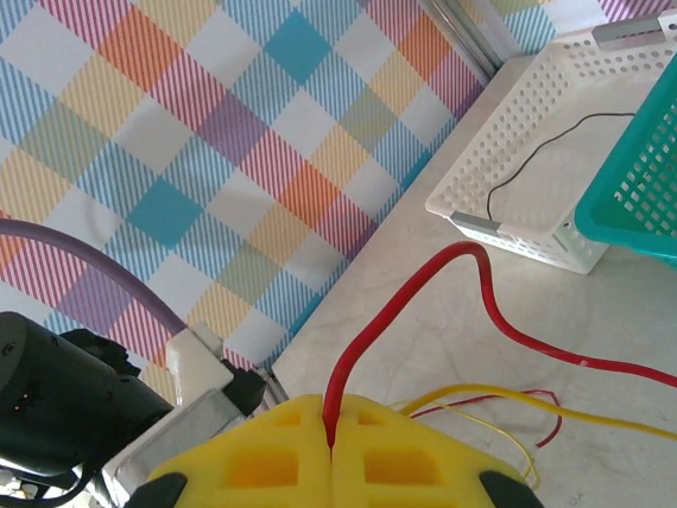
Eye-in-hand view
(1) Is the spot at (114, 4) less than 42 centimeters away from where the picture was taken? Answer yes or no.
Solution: No.
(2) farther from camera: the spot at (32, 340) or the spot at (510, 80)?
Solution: The farther one is the spot at (510, 80).
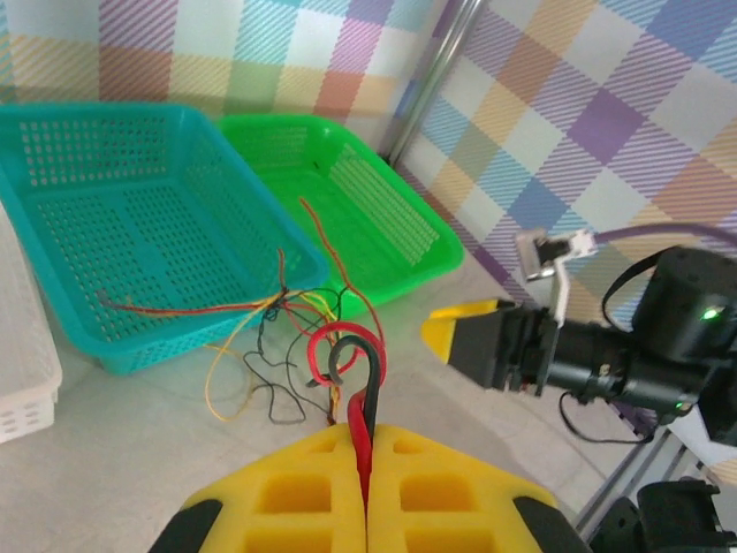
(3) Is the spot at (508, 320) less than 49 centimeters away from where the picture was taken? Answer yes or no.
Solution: Yes.
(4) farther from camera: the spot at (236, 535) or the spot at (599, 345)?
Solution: The farther one is the spot at (599, 345).
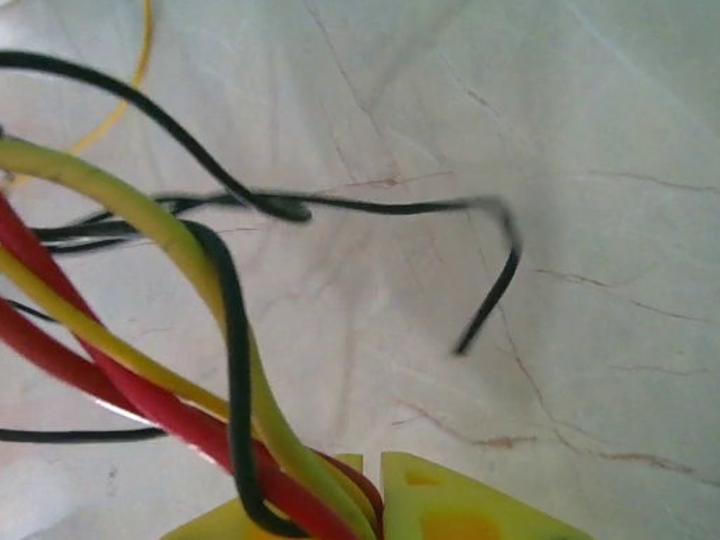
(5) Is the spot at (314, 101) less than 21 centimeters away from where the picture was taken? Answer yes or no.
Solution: Yes.
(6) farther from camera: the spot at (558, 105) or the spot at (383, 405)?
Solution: The farther one is the spot at (383, 405).
